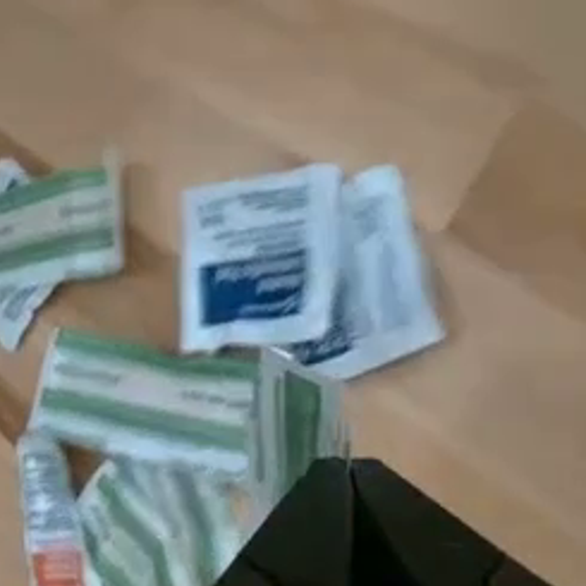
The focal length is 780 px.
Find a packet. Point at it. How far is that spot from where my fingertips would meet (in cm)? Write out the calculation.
Where the fingertips would meet: at (355, 486), depth: about 10.9 cm
Packet: at (259, 221), depth: about 21.9 cm
Ahead = object depth - fingertip depth = 21.9 - 10.9 = 11.0 cm
Right of the fingertips: about -1.7 cm
Down from the fingertips: about -5.6 cm
Straight-line distance = sqrt(ahead^2 + right^2 + down^2) = sqrt(11.0^2 + (-1.7)^2 + (-5.6)^2) = 12.5 cm
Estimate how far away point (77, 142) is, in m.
0.26
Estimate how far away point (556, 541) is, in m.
0.18
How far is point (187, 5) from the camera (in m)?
0.23
